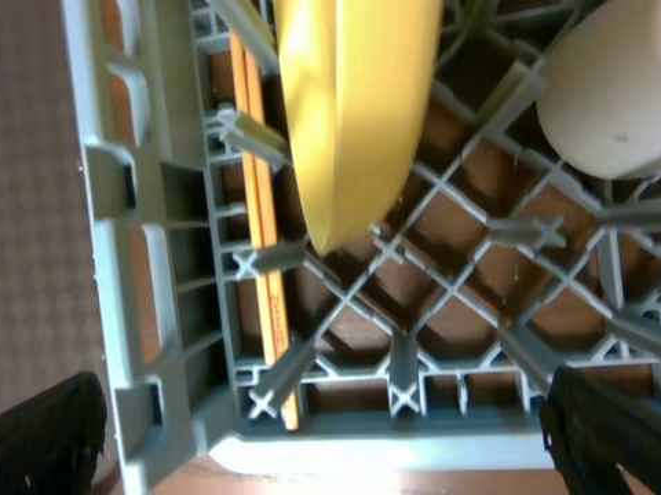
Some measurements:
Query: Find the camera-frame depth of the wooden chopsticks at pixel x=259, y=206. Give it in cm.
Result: 23.9
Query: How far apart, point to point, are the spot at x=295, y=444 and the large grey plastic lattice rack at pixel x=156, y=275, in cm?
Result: 11.5
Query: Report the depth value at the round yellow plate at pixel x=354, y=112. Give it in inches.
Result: 3.4
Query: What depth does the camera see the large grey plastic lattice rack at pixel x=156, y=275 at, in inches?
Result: 8.2
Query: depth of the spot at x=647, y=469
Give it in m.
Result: 0.069
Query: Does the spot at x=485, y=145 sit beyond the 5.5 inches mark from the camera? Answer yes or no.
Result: yes
